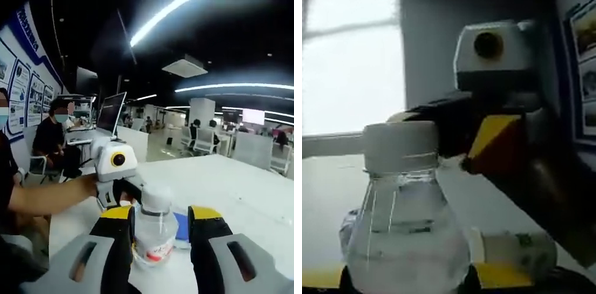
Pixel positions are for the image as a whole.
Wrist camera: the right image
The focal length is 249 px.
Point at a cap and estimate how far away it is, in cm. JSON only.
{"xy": [400, 147], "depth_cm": 8.4}
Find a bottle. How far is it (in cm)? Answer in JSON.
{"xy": [408, 293], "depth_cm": 7.9}
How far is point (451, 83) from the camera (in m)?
2.310
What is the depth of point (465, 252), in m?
0.094
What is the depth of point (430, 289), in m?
0.080
